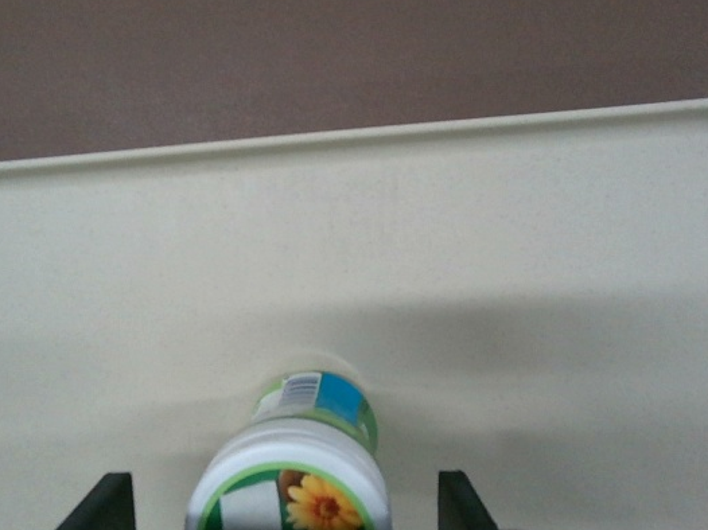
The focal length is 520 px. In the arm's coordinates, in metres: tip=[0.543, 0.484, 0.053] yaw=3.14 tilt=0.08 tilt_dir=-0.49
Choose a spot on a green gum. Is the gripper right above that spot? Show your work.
Green gum: at (290, 521)
Going straight down, the gripper lands at: (288, 476)
Error right in the image ≈ 0.003 m
Error up in the image ≈ -0.002 m
Image right, in the arm's axes = (cos(yaw), sin(yaw)) = (cos(3.14), sin(3.14)) = (-1.000, 0.002)
Image up, in the arm's axes = (-sin(yaw), cos(yaw)) = (-0.002, -1.000)
Move = error right × image right + error up × image up = 0.003 × (-1.000, 0.002) + (-0.002) × (-0.002, -1.000) = (-0.003, 0.002) m
Goal = tip + move = (0.543, 0.484) + (-0.003, 0.002) = (0.540, 0.486) m
Length of the move = √((-0.003)² + 0.002²) = 0.004 m
Lined up (within 0.02 m)? 0.004 < 0.02, so yes
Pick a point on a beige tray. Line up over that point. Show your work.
Beige tray: at (287, 242)
Going straight down, the gripper lands at: (288, 476)
Error right in the image ≈ -0.007 m
Error up in the image ≈ 0.070 m
Image right, in the arm's axes = (cos(yaw), sin(yaw)) = (cos(3.14), sin(3.14)) = (-1.000, 0.002)
Image up, in the arm's axes = (-sin(yaw), cos(yaw)) = (-0.002, -1.000)
Move = error right × image right + error up × image up = -0.007 × (-1.000, 0.002) + 0.070 × (-0.002, -1.000) = (0.007, -0.070) m
Goal = tip + move = (0.543, 0.484) + (0.007, -0.070) = (0.550, 0.414) m
Length of the move = √(0.007² + (-0.070)²) = 0.070 m
Lined up already (within 0.02 m)? 0.070 ≥ 0.02, so no
